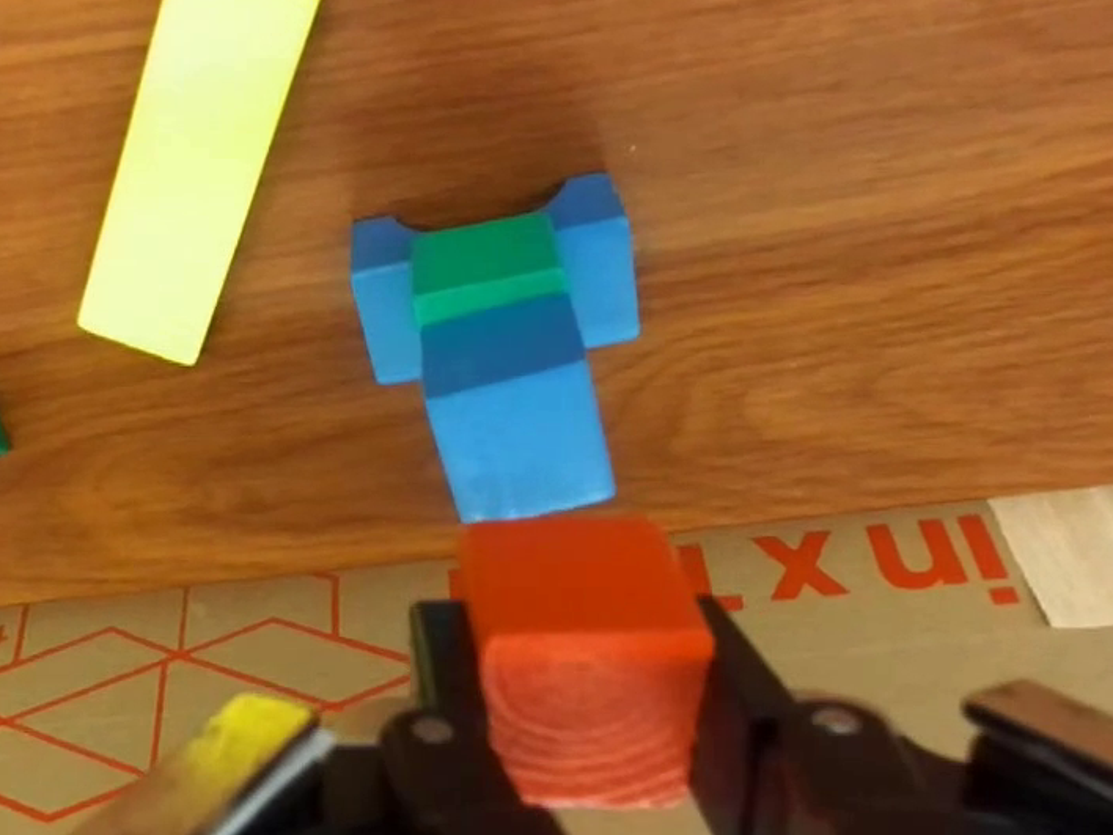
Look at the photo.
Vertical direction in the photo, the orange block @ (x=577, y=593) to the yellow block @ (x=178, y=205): up.
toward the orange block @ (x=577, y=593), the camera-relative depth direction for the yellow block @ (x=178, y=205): closer
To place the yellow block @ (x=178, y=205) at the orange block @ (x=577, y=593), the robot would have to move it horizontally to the right in the image.
